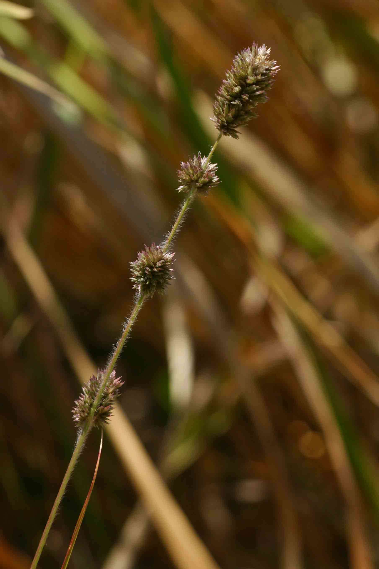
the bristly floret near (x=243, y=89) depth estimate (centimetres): 18.3
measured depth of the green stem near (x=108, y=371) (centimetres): 17.4
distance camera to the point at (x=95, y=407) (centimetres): 17.9
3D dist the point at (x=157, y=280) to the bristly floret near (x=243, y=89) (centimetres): 4.4
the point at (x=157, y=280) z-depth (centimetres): 18.3
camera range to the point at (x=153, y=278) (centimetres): 18.3
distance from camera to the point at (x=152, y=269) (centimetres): 18.4
